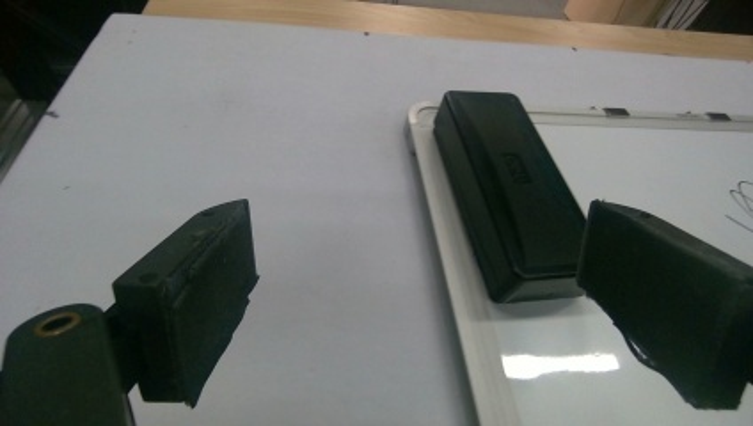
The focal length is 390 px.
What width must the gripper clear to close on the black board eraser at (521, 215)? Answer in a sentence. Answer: A grasp on the black board eraser at (521, 215) requires a jaw opening of about 0.053 m.
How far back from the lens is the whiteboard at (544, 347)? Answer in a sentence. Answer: The distance between the lens and the whiteboard at (544, 347) is 0.176 m.
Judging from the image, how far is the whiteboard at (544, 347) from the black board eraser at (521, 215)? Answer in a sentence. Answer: The actual distance between the whiteboard at (544, 347) and the black board eraser at (521, 215) is close to 0.061 m.
